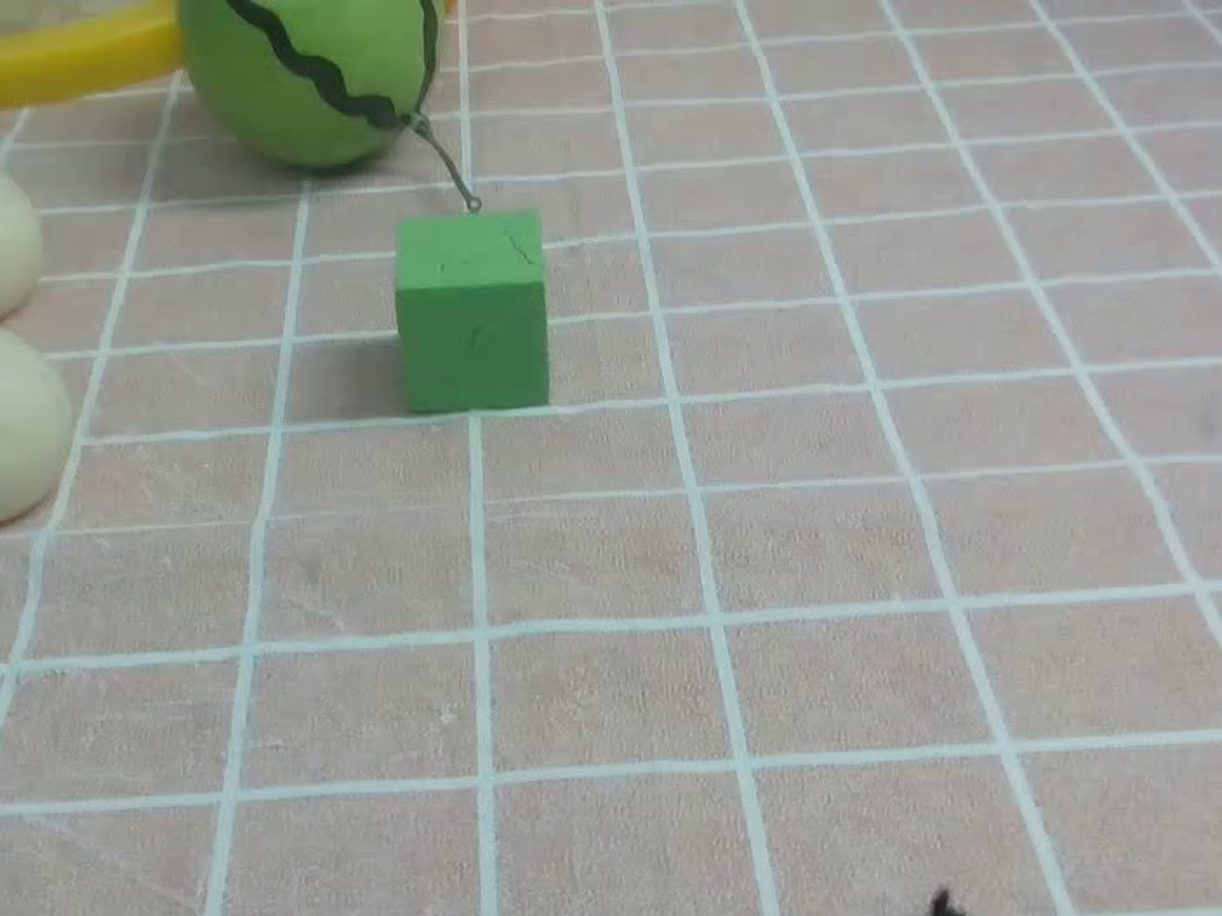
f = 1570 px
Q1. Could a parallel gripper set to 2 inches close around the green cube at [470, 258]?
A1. yes

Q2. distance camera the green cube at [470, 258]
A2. Somewhere near 374 millimetres.

